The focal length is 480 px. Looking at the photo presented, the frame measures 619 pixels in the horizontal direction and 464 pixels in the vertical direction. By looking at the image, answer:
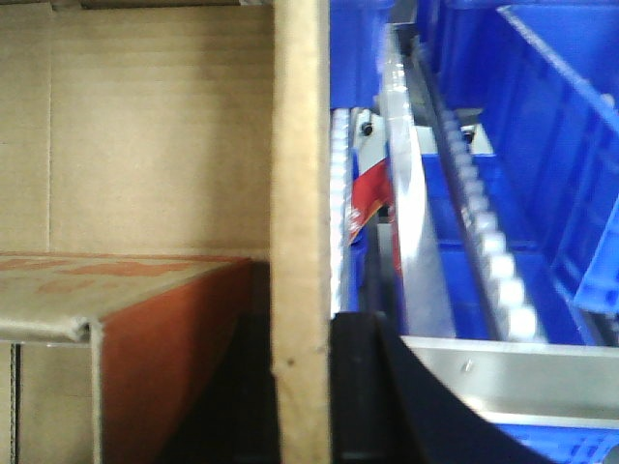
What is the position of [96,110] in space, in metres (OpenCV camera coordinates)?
(-0.120, -0.060, 0.271)

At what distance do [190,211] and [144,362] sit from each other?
158 mm

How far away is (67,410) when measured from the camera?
263 millimetres

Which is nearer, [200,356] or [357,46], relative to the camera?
[200,356]

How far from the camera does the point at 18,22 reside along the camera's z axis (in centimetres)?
29.3

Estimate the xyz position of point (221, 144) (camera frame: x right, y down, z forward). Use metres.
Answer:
(-0.050, -0.041, 0.273)

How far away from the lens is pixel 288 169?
0.261 ft

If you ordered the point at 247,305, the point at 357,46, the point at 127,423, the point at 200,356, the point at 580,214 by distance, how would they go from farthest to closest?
the point at 357,46 > the point at 580,214 > the point at 247,305 > the point at 200,356 > the point at 127,423

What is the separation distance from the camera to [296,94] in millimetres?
82

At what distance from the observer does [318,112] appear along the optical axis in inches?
3.23

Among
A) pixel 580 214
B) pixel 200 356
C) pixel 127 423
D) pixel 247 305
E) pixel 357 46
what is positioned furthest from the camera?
pixel 357 46

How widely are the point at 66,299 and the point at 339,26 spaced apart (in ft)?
1.925

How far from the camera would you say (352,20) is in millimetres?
639

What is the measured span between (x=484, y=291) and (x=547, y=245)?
0.092 meters

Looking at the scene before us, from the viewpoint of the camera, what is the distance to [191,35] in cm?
27.7

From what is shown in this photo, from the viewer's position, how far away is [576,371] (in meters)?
0.371

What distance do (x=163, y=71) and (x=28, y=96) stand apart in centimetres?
8.7

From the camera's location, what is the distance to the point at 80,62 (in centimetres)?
27.6

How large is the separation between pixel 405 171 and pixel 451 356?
280 mm

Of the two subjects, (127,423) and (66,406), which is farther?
(66,406)

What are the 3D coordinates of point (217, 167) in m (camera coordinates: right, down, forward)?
(-0.053, -0.028, 0.272)

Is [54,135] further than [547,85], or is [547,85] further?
[547,85]

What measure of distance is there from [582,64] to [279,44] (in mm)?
819
